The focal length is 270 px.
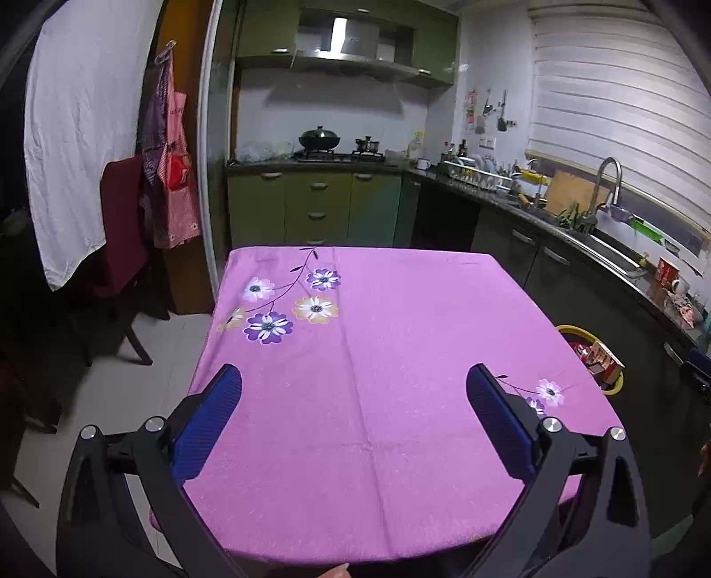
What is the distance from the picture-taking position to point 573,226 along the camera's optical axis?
1003mm

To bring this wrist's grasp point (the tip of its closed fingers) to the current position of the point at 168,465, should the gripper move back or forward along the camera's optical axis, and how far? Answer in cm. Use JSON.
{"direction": "back", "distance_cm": 8.1}

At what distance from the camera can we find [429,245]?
1.701 meters

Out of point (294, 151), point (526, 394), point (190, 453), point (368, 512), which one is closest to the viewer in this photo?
point (190, 453)

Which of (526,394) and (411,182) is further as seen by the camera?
(411,182)

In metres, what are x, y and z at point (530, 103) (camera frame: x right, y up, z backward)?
(1.198, 1.268, -1.216)

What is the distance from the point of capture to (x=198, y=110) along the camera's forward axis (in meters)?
0.879

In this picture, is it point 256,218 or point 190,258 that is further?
point 256,218

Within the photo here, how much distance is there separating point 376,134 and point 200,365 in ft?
8.058

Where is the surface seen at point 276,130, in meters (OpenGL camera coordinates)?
(-0.645, 1.352, -1.940)

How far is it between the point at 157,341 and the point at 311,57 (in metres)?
2.105

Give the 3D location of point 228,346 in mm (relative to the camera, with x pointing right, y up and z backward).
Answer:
(-172, -75, -343)

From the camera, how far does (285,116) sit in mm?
1898

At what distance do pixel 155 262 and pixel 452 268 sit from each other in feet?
4.971

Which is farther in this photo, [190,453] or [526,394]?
[526,394]

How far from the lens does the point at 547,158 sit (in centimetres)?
126.8

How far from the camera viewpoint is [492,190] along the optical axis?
146.2cm

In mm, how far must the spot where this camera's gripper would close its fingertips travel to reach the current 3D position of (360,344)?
248

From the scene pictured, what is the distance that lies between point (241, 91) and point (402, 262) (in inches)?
86.12

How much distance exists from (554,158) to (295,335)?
5.985 ft

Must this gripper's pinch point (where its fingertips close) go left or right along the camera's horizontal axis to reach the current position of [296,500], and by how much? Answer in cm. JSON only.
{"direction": "left", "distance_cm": 5.0}

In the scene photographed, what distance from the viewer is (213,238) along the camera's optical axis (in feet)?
4.528

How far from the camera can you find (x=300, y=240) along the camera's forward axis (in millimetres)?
1980

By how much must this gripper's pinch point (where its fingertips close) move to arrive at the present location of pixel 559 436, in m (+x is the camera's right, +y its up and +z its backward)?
(0.063, -0.009, 0.075)

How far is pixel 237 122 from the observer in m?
1.808

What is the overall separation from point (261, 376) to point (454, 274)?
439 millimetres

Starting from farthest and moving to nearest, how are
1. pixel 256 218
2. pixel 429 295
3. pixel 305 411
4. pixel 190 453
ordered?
pixel 256 218, pixel 429 295, pixel 305 411, pixel 190 453
